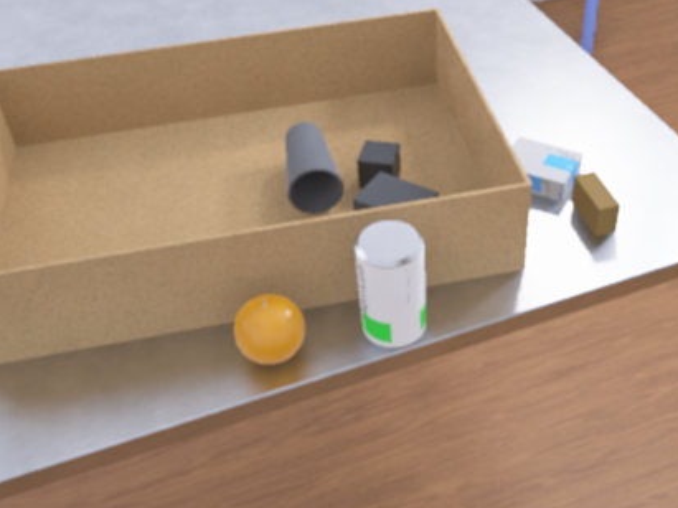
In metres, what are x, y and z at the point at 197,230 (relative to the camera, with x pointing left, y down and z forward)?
(0.169, -0.029, 1.052)

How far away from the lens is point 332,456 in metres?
1.615

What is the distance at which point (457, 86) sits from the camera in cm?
111.6

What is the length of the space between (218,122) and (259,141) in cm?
7.9

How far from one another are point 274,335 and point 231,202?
11.20 inches

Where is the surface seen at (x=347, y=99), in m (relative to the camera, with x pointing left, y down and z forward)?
(-0.012, -0.220, 1.233)

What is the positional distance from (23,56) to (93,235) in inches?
19.43

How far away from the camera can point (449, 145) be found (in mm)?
1133

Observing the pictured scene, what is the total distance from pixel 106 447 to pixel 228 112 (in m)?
0.546

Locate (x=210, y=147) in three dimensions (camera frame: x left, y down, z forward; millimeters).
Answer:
(172, -143, 1174)

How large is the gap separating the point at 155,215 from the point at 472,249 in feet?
1.311

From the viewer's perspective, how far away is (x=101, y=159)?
3.856 feet

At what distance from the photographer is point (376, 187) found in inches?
39.51

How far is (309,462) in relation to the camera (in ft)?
5.280

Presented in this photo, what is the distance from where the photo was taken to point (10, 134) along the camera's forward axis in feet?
3.932

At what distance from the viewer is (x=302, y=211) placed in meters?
1.049

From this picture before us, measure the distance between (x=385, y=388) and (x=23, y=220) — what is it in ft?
2.763

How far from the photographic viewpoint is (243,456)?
5.360 feet
